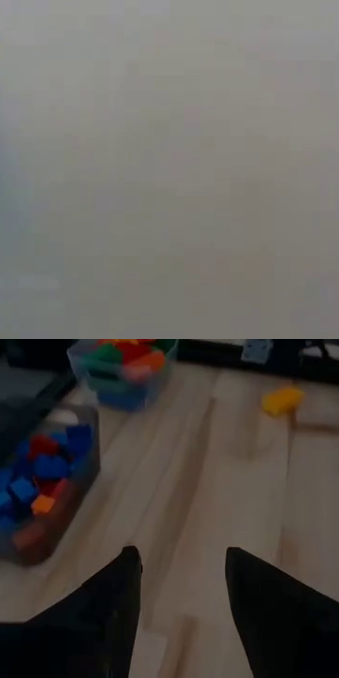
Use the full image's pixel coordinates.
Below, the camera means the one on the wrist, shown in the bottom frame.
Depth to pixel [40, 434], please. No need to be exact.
Around 0.40m

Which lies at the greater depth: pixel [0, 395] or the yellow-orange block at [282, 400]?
Pixel [0, 395]

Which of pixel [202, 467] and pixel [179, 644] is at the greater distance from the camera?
Pixel [202, 467]

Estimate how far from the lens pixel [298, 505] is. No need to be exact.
Around 0.39m

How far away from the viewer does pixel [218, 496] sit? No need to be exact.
Around 0.39m

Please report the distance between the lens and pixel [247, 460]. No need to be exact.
Around 0.44m

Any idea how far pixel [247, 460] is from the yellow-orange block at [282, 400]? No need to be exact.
Around 0.15m

